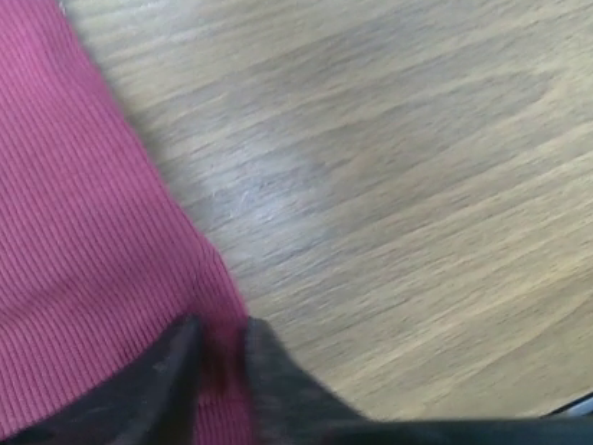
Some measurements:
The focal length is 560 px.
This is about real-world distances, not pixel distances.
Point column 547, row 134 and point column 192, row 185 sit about 0.105 meters from each other.
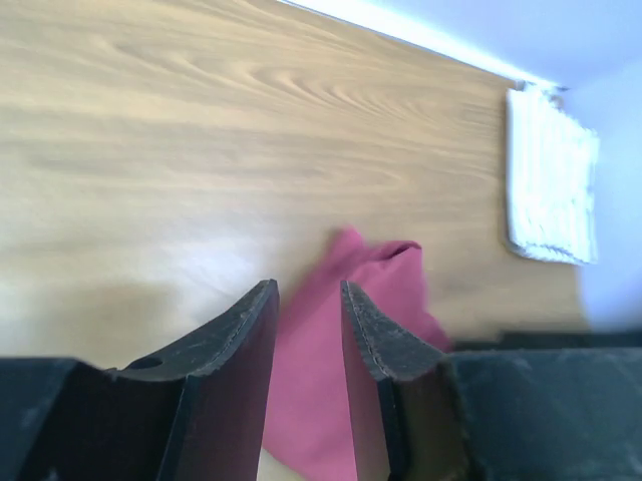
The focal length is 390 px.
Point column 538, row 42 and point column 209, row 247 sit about 0.429 meters from each other.
